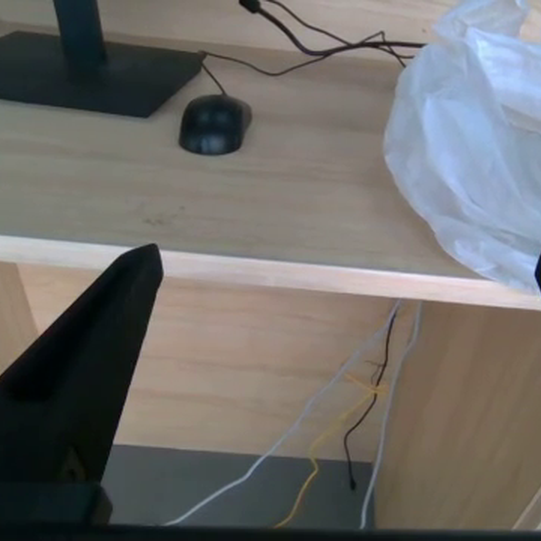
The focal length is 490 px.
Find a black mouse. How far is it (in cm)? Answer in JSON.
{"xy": [215, 120], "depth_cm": 39.8}
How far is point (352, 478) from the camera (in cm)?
117.4
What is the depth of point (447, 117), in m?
0.293
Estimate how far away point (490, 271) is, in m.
0.285
